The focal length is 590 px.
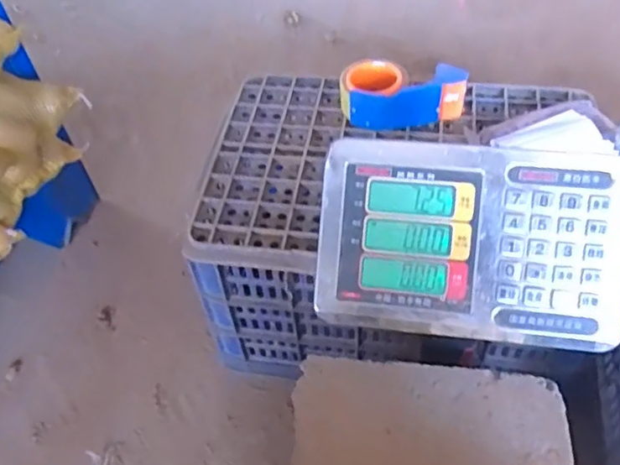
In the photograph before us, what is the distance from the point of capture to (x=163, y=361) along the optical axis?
0.91m

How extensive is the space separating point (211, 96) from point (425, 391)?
2.933 ft

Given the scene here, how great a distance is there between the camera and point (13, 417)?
34.50 inches

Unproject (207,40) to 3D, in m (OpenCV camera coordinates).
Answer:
(-0.237, -0.445, 1.362)

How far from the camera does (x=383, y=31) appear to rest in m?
1.41

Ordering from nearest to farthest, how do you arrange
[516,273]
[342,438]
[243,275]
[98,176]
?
[516,273] → [342,438] → [243,275] → [98,176]

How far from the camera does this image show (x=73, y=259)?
1052 millimetres

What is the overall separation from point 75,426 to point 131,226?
0.37m

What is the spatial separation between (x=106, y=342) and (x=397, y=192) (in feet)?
2.08

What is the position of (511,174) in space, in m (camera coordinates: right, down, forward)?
(0.166, -0.048, 0.481)

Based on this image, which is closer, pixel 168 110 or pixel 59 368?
pixel 59 368

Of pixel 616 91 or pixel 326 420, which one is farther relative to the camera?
pixel 616 91

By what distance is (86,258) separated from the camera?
1.05 m

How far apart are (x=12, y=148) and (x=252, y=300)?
418 millimetres

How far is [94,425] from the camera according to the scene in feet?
2.83

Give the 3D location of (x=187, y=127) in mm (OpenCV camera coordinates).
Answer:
(-262, -226, 1259)

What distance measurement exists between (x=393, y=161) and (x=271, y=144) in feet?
1.05

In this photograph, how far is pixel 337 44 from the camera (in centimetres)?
139.2

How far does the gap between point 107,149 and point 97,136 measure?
56mm

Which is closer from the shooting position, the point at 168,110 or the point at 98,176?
the point at 98,176

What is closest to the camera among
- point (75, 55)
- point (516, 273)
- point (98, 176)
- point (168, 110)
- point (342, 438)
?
point (516, 273)

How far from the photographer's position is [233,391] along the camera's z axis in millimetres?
867

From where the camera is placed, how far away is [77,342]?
0.95m
